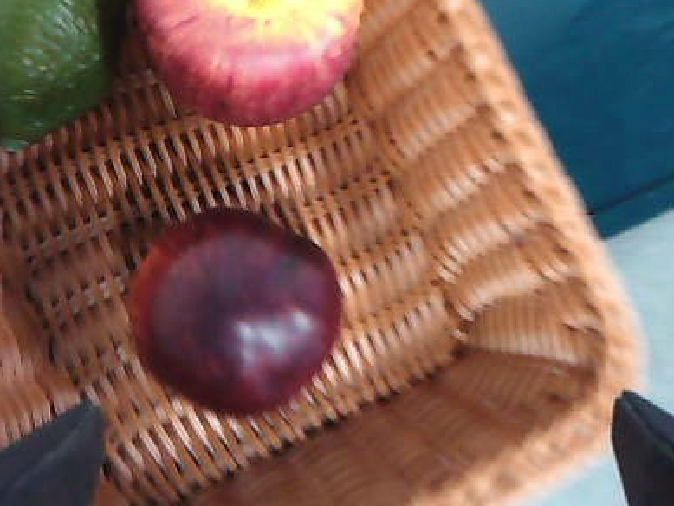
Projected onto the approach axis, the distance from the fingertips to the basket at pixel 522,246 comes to 12.9 cm.
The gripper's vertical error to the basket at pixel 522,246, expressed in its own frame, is 2.2 cm down.
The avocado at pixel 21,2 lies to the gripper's left.
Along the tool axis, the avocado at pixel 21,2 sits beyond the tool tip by 12.7 cm.
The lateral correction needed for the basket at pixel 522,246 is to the right.
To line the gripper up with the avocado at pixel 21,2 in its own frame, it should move 9.7 cm to the left and 5.3 cm up.
